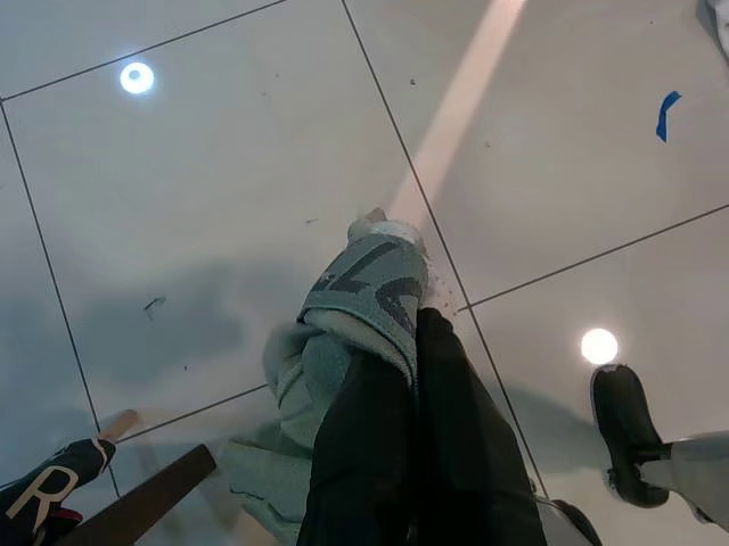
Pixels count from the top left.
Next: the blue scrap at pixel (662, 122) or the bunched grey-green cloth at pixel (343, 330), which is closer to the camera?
The bunched grey-green cloth sits closer.
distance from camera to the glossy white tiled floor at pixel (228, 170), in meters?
Estimated at 0.697 meters.
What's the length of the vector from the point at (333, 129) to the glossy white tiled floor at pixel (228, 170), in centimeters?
Approximately 17.0 centimeters.
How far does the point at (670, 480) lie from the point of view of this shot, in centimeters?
I'd say 51.2 centimeters.
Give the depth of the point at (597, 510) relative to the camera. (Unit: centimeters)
It's 64.2 centimeters away.
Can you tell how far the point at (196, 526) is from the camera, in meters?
I'd estimate 0.640 meters.
